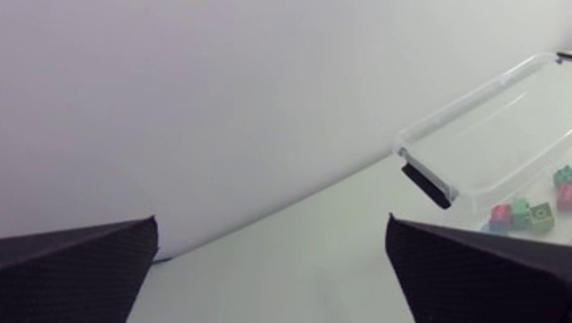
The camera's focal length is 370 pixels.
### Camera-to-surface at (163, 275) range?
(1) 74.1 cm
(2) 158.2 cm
1

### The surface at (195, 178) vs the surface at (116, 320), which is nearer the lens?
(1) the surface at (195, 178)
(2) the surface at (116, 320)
2

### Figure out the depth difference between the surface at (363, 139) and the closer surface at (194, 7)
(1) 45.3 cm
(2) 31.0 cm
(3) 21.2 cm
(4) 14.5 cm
4

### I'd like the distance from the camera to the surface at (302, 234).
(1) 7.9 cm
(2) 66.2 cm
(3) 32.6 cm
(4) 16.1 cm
2

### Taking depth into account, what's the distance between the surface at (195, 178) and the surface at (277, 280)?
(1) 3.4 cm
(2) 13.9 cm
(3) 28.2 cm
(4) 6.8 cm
3

